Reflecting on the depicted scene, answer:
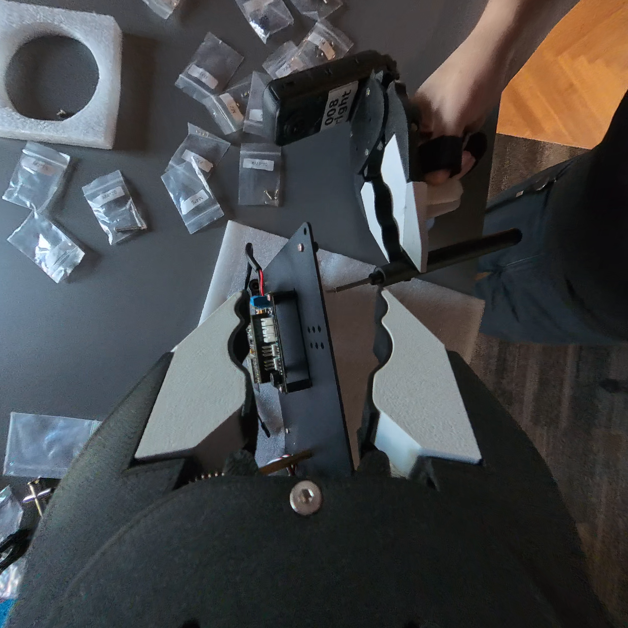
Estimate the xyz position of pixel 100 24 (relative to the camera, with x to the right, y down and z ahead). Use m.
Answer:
(-0.198, -0.269, 0.244)

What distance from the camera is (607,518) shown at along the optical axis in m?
1.427

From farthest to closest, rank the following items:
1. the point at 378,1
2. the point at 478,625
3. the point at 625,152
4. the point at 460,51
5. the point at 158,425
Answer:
the point at 378,1 → the point at 625,152 → the point at 460,51 → the point at 158,425 → the point at 478,625

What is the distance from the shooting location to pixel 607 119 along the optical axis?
1.381m

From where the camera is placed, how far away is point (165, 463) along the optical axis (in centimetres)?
6.0

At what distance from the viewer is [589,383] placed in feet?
4.632

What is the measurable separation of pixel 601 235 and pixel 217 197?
409 mm

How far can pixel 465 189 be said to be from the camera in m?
0.279

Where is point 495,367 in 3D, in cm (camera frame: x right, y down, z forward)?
(95.1, 27.8, 137.9)

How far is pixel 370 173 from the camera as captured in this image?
240 millimetres

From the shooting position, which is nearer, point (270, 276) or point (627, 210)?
point (270, 276)

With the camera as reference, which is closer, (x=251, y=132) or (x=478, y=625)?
(x=478, y=625)

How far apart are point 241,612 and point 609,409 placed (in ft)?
7.110

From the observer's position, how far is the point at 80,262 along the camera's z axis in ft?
0.847

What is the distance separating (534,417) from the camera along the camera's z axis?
1397 millimetres

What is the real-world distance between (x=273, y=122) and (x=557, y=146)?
188.2 cm

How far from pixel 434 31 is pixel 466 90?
0.505 ft
